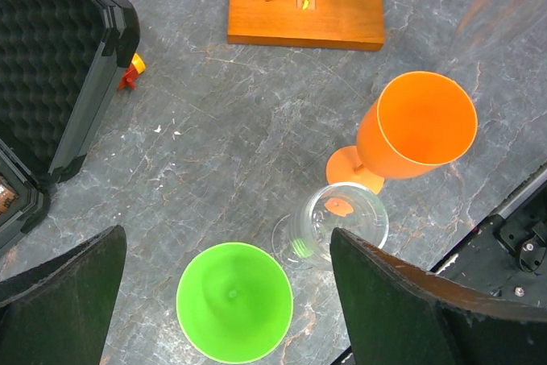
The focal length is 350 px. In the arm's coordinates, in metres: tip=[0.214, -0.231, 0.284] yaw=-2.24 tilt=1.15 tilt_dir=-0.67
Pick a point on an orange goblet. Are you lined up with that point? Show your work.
Orange goblet: pixel (420, 121)
Spot straight below the gripper: (231, 271)
Gap right in the image ≈ 0.180 m
Gap up in the image ≈ 0.131 m
Image right, in the arm's axes = (cos(yaw), sin(yaw)) = (cos(-2.24), sin(-2.24)) = (-0.620, -0.784)
Image up, in the arm's axes = (-sin(yaw), cos(yaw)) = (0.784, -0.620)
Move = gap right × image right + gap up × image up = 0.180 × (-0.620, -0.784) + 0.131 × (0.784, -0.620) = (-0.009, -0.222) m
Target = tip + move = (0.214, -0.231) + (-0.009, -0.222) = (0.205, -0.453) m
Distance to move = √((-0.009)² + (-0.222)²) = 0.222 m
Lined up (within 0.02 m)? 0.222 ≥ 0.02, so no
